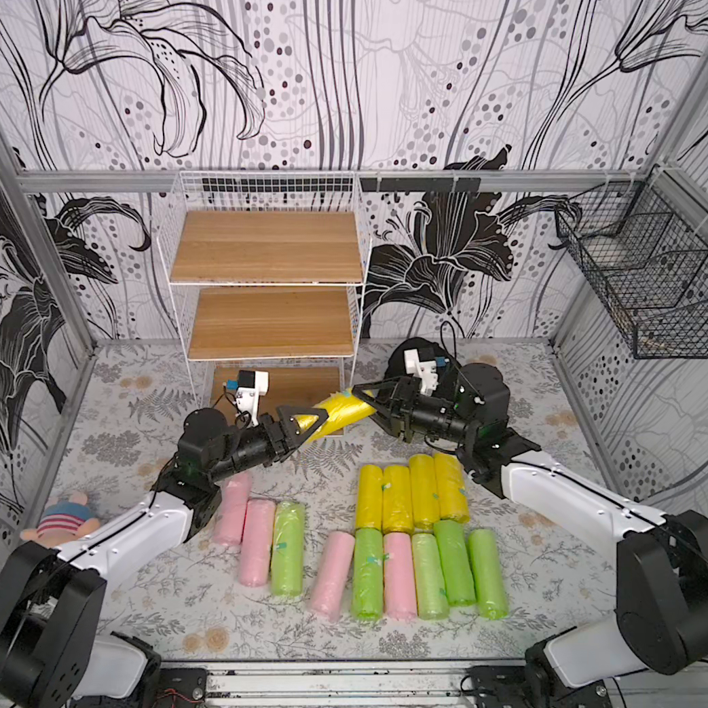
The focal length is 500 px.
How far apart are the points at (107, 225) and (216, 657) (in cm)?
84.2
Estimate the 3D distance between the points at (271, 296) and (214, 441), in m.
0.413
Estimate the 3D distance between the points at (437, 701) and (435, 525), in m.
0.275
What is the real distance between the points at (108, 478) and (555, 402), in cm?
98.3
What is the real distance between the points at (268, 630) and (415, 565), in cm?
26.8
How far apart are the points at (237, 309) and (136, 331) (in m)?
0.426
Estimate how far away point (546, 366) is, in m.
1.193
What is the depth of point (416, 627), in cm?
81.7
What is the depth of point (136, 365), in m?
1.194
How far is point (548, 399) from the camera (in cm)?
112.7
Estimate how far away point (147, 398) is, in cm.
112.8
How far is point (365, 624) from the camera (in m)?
0.824
